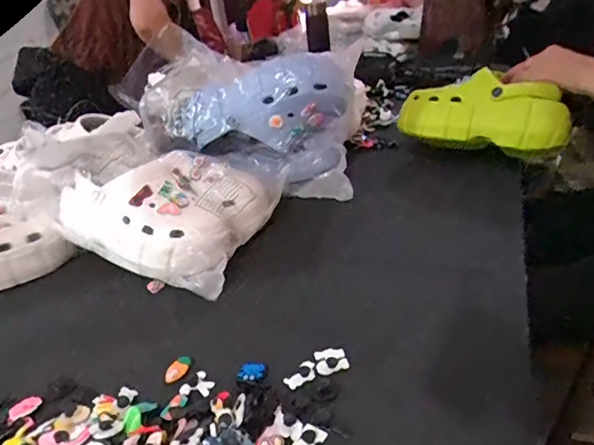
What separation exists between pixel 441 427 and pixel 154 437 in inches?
40.69

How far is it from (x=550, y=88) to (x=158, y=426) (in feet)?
2.151

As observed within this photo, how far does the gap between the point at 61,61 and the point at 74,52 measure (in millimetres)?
47

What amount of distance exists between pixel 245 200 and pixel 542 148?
43.8 centimetres

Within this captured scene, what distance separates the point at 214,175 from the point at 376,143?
15.30 inches

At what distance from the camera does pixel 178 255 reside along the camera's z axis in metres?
0.575

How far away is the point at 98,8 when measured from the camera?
138.6 centimetres

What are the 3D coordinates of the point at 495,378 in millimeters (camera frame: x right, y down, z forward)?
(488, 383, 1199)

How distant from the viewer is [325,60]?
2.470 ft

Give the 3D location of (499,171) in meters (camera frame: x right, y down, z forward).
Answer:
(0.343, -0.087, 0.828)

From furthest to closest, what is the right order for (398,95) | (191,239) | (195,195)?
1. (398,95)
2. (195,195)
3. (191,239)

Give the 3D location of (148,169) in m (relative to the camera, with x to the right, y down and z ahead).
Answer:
(-0.196, -0.070, 0.645)

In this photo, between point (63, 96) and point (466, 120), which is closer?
point (466, 120)

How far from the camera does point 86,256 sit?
67.6 cm

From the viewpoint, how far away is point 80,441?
396 mm

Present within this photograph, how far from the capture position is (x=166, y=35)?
129.2 centimetres

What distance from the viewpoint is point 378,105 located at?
1.184m

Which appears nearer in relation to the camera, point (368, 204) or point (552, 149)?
point (552, 149)

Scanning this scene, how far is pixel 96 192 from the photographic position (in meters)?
0.629

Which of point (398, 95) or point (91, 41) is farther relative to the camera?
point (91, 41)

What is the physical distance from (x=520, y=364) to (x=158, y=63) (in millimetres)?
1214

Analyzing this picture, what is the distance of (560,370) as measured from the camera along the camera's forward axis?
1.072 metres

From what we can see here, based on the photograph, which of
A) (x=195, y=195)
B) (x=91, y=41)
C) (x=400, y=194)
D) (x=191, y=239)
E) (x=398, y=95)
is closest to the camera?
(x=191, y=239)
